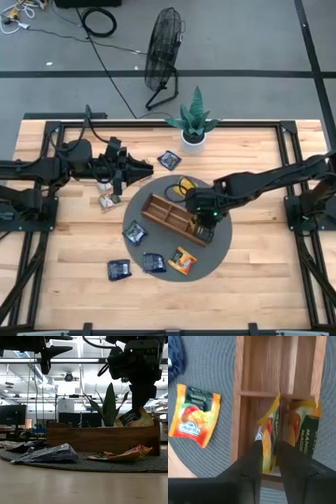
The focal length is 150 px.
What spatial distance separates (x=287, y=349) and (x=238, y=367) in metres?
0.064

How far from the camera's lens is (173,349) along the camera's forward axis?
20.0cm

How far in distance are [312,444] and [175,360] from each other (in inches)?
7.69

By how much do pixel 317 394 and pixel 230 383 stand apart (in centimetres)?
11.2

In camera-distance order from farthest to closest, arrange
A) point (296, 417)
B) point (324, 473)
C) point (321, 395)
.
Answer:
point (321, 395), point (296, 417), point (324, 473)

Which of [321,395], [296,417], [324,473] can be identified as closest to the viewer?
[324,473]

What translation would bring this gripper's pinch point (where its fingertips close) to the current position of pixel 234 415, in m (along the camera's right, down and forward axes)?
(-0.032, -0.024, 0.042)

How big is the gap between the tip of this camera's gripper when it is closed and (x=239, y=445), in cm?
5.5

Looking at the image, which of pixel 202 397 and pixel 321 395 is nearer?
pixel 321 395

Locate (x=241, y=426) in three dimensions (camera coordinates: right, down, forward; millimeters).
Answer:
(-11, 6, 156)

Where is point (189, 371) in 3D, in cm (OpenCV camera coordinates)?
(-8.5, -6.7, 21.0)

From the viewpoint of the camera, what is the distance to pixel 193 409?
0.696ft

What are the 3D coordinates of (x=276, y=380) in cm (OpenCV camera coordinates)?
(2.9, -4.6, 17.5)

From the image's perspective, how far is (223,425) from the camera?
0.207 meters

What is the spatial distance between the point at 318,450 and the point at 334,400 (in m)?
0.061

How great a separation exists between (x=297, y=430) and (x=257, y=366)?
0.308 ft

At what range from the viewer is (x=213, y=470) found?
0.722 ft

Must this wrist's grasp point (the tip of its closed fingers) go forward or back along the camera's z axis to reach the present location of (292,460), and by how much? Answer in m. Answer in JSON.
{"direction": "back", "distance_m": 0.031}

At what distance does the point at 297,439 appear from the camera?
0.121m

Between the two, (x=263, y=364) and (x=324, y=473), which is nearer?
(x=324, y=473)

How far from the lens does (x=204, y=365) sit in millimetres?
203

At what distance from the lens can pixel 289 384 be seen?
0.171 meters

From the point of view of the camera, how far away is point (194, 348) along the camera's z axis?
0.203 m

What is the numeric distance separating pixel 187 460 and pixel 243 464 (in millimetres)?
191

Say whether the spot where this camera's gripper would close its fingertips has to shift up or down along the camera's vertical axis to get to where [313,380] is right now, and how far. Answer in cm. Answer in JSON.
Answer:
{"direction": "up", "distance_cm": 5.3}

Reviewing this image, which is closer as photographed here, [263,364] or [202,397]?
[263,364]

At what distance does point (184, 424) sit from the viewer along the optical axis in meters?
0.211
